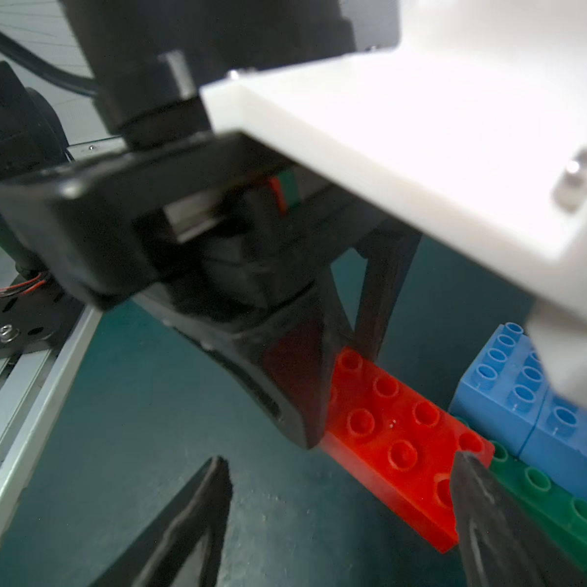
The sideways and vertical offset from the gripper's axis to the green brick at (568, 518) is 9.0 cm right and 4.5 cm down.
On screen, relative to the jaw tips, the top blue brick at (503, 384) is higher.
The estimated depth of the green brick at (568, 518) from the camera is 13.0 cm.
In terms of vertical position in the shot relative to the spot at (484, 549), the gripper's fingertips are further up.
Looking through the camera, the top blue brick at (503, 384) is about 14.9 cm away.
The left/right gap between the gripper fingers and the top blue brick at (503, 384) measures 7.4 cm right.
